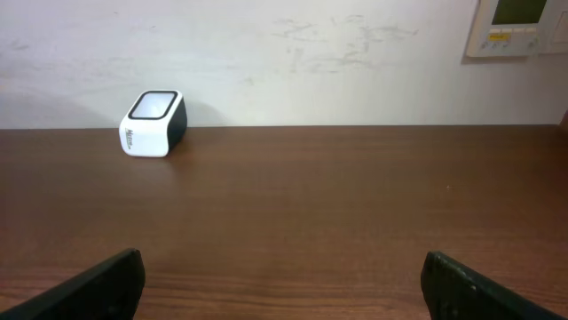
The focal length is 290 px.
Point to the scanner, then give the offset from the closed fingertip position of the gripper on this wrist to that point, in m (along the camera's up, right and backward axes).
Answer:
(153, 123), offset (0.097, -0.222, -0.403)

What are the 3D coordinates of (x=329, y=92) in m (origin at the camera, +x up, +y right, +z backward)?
(0.138, 0.101, -0.605)

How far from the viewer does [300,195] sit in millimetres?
413

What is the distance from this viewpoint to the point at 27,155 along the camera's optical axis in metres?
0.537

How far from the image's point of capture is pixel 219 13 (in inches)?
21.05

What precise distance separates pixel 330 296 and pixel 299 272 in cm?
3.9

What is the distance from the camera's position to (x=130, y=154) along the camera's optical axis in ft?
1.708

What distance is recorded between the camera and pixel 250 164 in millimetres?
492

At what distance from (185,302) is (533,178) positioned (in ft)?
1.724

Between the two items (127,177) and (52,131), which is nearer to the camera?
(127,177)

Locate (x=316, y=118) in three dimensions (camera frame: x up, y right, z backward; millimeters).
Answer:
(88, 77, -633)

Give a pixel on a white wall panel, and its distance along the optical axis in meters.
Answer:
(519, 27), 0.530 meters

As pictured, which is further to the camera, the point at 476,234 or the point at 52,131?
the point at 52,131

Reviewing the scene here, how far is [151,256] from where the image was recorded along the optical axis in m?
0.318

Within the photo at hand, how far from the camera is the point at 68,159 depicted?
0.520m

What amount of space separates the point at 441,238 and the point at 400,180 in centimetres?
12.2

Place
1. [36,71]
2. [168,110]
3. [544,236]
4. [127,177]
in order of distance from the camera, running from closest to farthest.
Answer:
[544,236] → [127,177] → [168,110] → [36,71]

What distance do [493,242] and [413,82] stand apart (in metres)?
0.364

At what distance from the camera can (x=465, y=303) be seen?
7.3 centimetres
